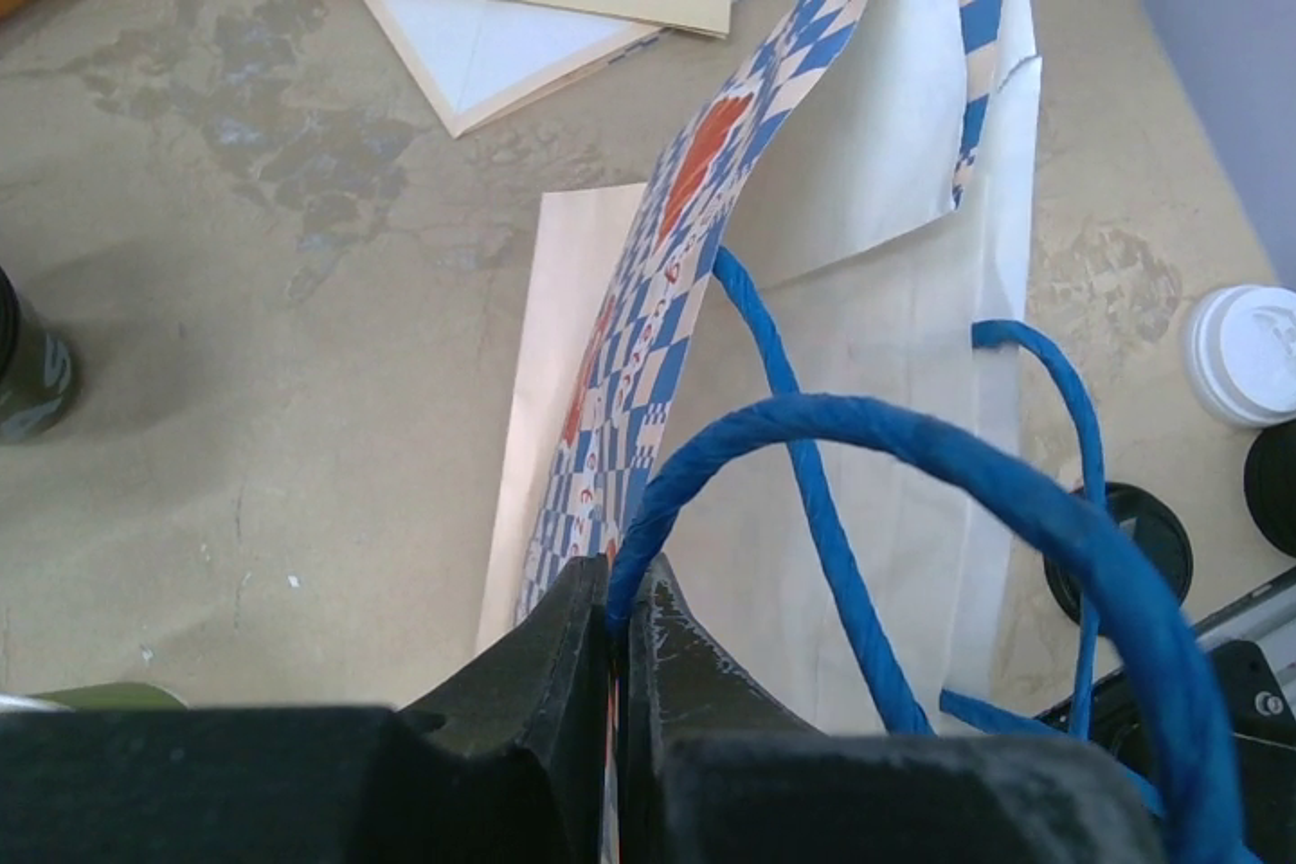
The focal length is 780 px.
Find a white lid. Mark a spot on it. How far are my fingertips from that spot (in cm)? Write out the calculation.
Where the fingertips would meet: pixel (622, 570), depth ~ 14.8 cm
White lid: pixel (1262, 351), depth ~ 46.8 cm
Forward = object depth - fingertip depth = 46.8 - 14.8 = 32.0 cm
Right of the fingertips ~ 37.5 cm
Down from the fingertips ~ -7.9 cm
Total distance = sqrt(forward**2 + right**2 + down**2) = sqrt(32.0**2 + 37.5**2 + (-7.9)**2) = 49.9 cm
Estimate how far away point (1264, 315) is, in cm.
47.2
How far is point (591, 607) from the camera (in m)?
0.112
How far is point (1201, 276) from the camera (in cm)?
49.5
